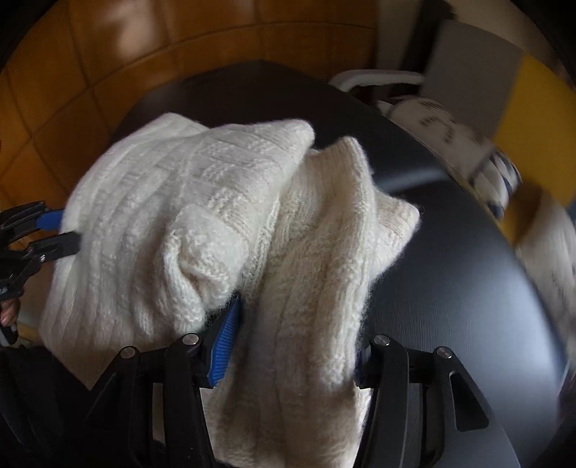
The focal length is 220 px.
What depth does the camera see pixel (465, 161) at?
The depth is 38.8 centimeters.
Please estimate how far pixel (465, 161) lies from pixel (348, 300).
Close to 56.3 centimeters.
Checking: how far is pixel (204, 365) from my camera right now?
Somewhere near 6.8 centimeters.
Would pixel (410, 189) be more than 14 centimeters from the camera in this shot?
yes
